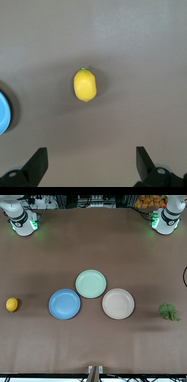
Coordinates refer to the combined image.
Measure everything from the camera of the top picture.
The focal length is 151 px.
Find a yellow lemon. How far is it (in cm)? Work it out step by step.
Location: (85, 84)
Opposite edges: (82, 67), (86, 101)
Apparent size = √((86 - 82)² + (101 - 67)²) = 34 px
Physical size ≈ 9.6 cm
Depth = focal length × physical size / apparent size = 151 × 9.6 / 34 = 42.6 cm
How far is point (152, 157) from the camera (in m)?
0.523
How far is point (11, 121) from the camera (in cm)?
48.3
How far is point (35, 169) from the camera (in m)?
0.121
